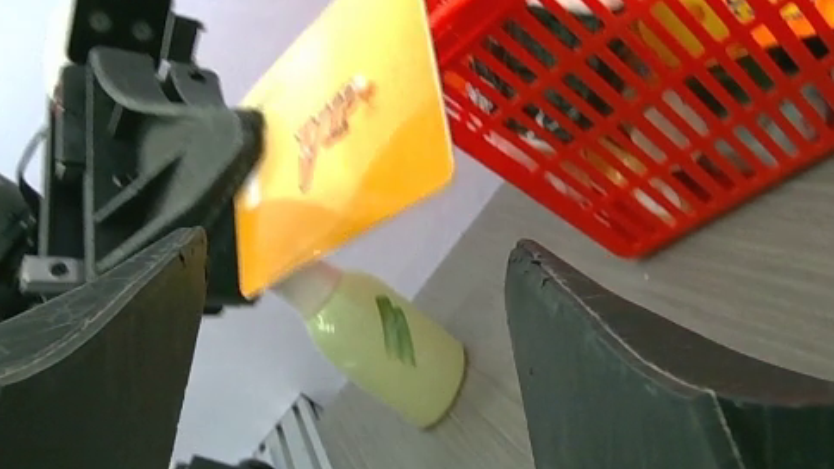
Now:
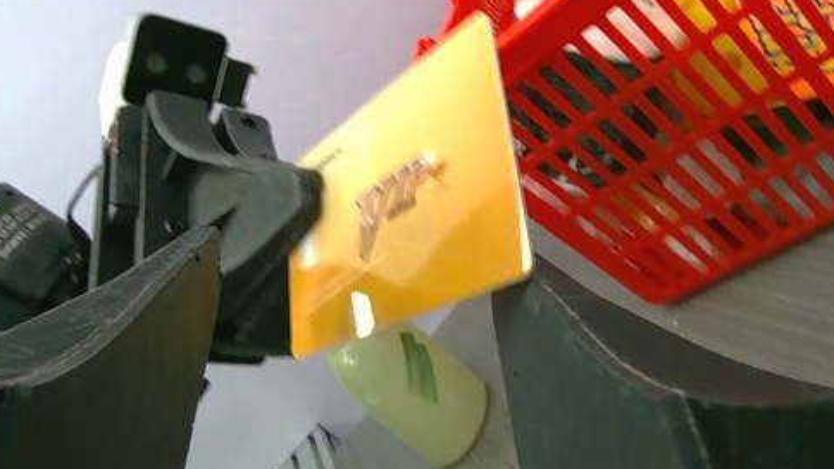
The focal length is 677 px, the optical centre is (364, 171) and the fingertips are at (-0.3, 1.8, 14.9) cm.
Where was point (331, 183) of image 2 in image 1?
[271, 120]
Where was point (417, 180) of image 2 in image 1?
[350, 106]
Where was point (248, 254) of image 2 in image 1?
[195, 198]
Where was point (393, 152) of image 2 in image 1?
[326, 82]
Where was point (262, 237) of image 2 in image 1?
[207, 179]
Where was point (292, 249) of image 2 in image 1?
[236, 190]
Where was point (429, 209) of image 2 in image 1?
[362, 133]
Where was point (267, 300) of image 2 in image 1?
[217, 246]
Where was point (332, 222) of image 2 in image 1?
[273, 158]
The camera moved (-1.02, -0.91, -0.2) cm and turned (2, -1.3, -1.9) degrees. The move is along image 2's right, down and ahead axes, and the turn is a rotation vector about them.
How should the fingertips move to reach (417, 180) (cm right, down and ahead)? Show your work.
In image 1: (350, 106)
Lens distortion: small
With the camera's turn undone = (350, 106) rotated by (-2, 1.3, 1.9) degrees = (367, 130)
Parallax in x = 367 − 417 = -50 px
Pixels from centre = 367 − 364 = 3 px
Depth = (focal length × move right − pixels from centre × move ahead) ÷ parallax = (677 × (-1.02) − 3 × (-0.2)) ÷ (-50) = (-690.54 − (-0.6)) ÷ (-50) = -689.94 ÷ (-50) = 13.8 cm
Right of the camera = (x − centre x) × depth ÷ focal length = (417 − 364) × 13.8 ÷ 677 = 1.1 cm
Down from the camera = (y − centre y) × depth ÷ focal length = (180 − 171) × 13.8 ÷ 677 = 0.2 cm
From the fingertips = (right, down, depth) − fingertips = (1.1, 0.2, 13.8) − (-0.3, 1.8, 14.9) = (1.4, -1.6, -1.1) cm
Between the fingers? no
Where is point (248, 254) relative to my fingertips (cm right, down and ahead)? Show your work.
In image 1: (195, 198)
Lens distortion: small
With the camera's turn undone = (195, 198) rotated by (-2, 1.3, 1.9) degrees = (210, 216)
Parallax in x = 210 − 248 = -38 px
Pixels from centre = 210 − 364 = -154 px
Depth = (focal length × move right − pixels from centre × move ahead) ÷ parallax = (677 × (-1.02) − (-154) × (-0.2)) ÷ (-38) = (-690.54 − 30.8) ÷ (-38) = -721.34 ÷ (-38) = 19.0 cm
Right of the camera = (x − centre x) × depth ÷ focal length = (248 − 364) × 19.0 ÷ 677 = -3.3 cm
Down from the camera = (y − centre y) × depth ÷ focal length = (254 − 171) × 19.0 ÷ 677 = 2.3 cm
From the fingertips = (right, down, depth) − fingertips = (-3.3, 2.3, 19.0) − (-0.3, 1.8, 14.9) = (-3.0, 0.5, 4.1) cm
Between the fingers? no
